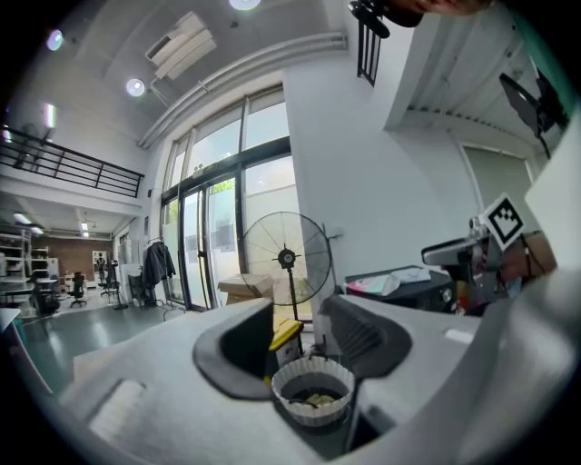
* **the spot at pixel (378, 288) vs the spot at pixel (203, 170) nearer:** spot at pixel (378, 288)
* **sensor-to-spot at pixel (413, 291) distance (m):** 0.53
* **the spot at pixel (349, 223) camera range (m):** 1.32
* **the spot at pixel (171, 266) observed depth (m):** 2.19
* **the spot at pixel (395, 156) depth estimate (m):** 1.22
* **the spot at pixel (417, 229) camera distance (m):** 1.14
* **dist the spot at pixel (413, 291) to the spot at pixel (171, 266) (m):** 3.57
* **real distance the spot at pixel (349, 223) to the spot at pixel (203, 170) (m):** 2.61
